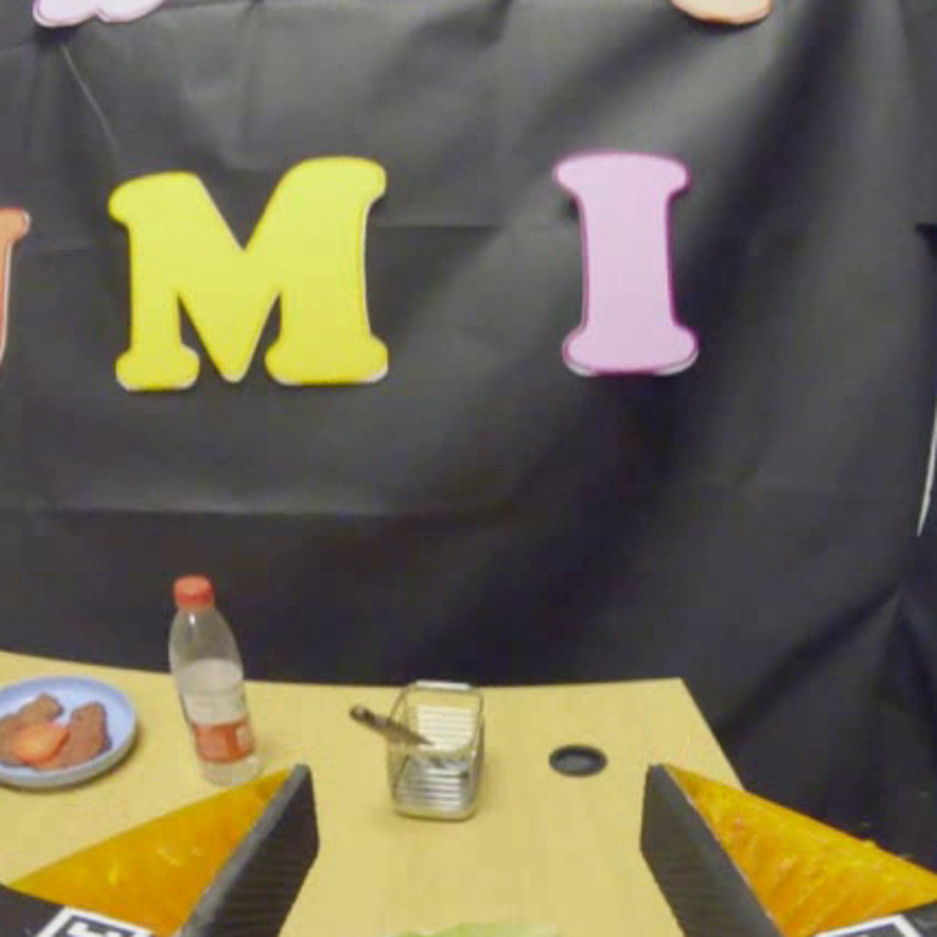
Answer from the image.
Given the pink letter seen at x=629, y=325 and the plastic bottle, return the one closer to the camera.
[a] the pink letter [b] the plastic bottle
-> [b]
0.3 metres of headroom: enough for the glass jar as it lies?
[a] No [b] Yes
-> [b]
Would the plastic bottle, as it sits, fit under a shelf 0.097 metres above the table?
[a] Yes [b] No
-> [b]
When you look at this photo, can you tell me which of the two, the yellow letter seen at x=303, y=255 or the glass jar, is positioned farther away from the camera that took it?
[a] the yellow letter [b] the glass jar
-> [a]
